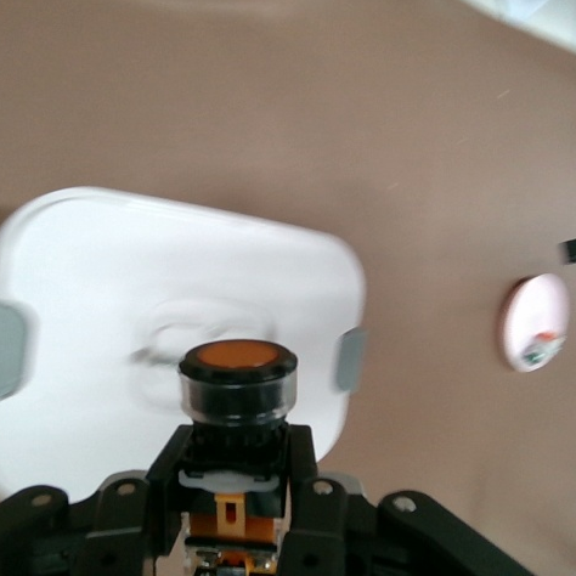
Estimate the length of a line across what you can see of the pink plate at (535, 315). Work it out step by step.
Real size ~ 18.3 cm
Edges: (533, 277), (533, 370)
Size in pixels = 370 - 277 = 93 px
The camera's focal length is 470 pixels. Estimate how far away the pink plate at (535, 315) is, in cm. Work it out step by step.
Depth = focal length * real size / size in pixels = 470 * 18.3 / 93 = 92.5 cm
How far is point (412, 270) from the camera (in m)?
0.713
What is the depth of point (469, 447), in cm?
84.4
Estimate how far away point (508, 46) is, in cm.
75.9
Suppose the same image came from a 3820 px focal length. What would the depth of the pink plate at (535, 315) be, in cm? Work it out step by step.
Depth = focal length * real size / size in pixels = 3820 * 18.3 / 93 = 751.7 cm
